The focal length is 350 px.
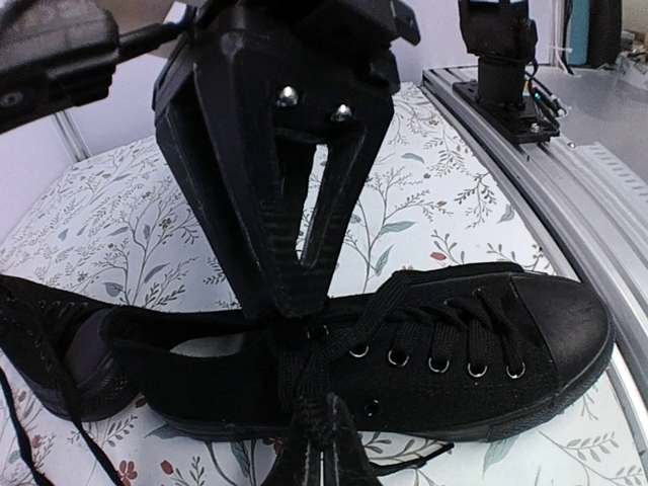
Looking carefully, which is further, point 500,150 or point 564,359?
point 500,150

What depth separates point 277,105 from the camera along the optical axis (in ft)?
0.295

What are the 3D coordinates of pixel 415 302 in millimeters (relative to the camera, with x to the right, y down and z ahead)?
(43, 29, 150)

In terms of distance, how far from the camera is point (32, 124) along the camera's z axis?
19.47 inches

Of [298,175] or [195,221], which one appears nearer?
[298,175]

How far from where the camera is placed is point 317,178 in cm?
33.3

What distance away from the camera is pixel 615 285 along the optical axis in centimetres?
17.4

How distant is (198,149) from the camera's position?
4.23 inches

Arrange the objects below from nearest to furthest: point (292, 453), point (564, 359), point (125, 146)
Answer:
point (292, 453), point (564, 359), point (125, 146)

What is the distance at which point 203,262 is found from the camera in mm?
272

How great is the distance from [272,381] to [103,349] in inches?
4.24

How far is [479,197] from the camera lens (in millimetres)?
268

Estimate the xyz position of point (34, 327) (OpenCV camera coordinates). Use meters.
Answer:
(-0.203, 0.063, 0.181)

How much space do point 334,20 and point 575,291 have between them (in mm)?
160

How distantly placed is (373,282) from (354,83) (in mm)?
146

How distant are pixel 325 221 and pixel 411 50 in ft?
1.858

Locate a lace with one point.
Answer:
(302,349)

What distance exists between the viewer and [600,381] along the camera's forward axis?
13.4 cm
